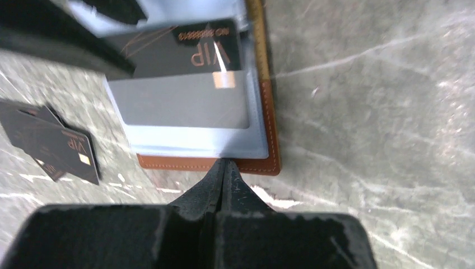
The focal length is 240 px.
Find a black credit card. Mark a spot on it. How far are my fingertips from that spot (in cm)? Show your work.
Where the fingertips would meet: at (226, 164), depth ≈ 14.9 cm
Black credit card: at (193, 49), depth ≈ 11.5 cm
Ahead = object depth - fingertip depth = 11.5 - 14.9 = -3.4 cm
Right of the fingertips ≈ -1.5 cm
Down from the fingertips ≈ -5.9 cm
Distance = sqrt(ahead^2 + right^2 + down^2) = sqrt((-3.4)^2 + (-1.5)^2 + (-5.9)^2) = 7.0 cm
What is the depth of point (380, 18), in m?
0.094
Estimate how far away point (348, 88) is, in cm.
11.0
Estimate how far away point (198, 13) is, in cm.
10.8
